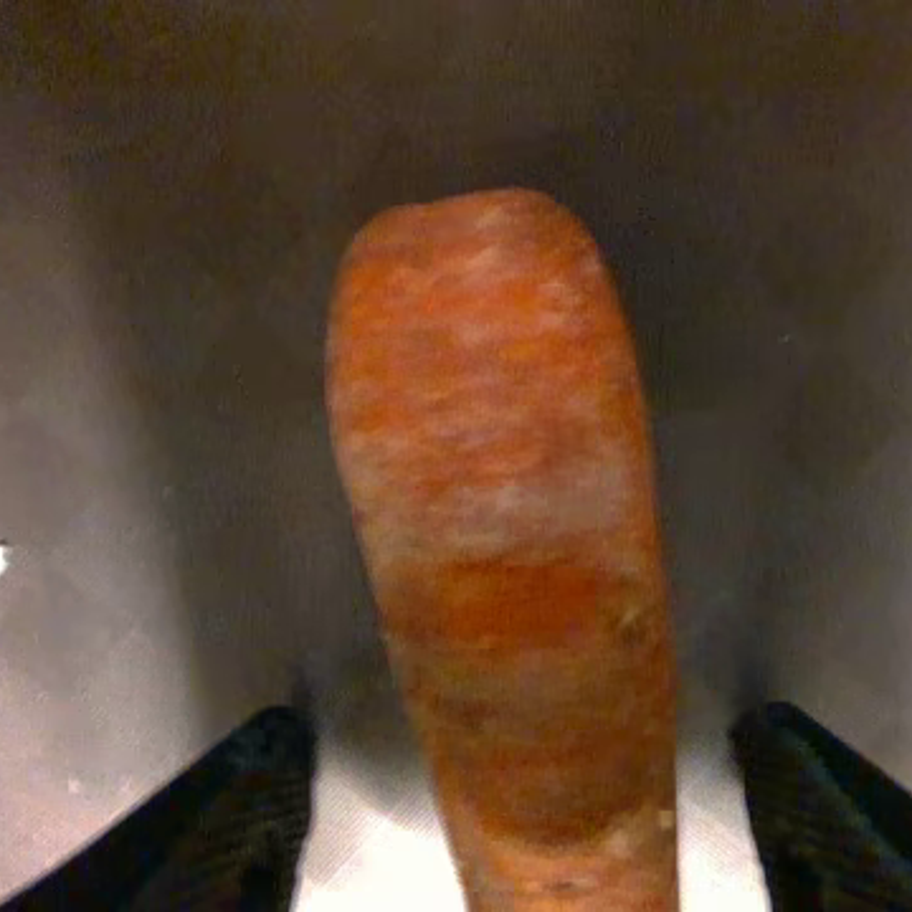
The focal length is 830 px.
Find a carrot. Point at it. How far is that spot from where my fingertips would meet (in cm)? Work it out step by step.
Where the fingertips would meet: at (512, 749), depth ~ 9.5 cm
Carrot: at (482, 371), depth ~ 6.2 cm
Forward = object depth - fingertip depth = 6.2 - 9.5 = -3.3 cm
Right of the fingertips ~ -0.2 cm
Down from the fingertips ~ -4.0 cm
Straight-line distance = sqrt(forward**2 + right**2 + down**2) = sqrt((-3.3)**2 + (-0.2)**2 + (-4.0)**2) = 5.2 cm
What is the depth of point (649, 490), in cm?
7.1
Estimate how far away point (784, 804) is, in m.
0.082
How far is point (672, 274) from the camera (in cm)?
8.7
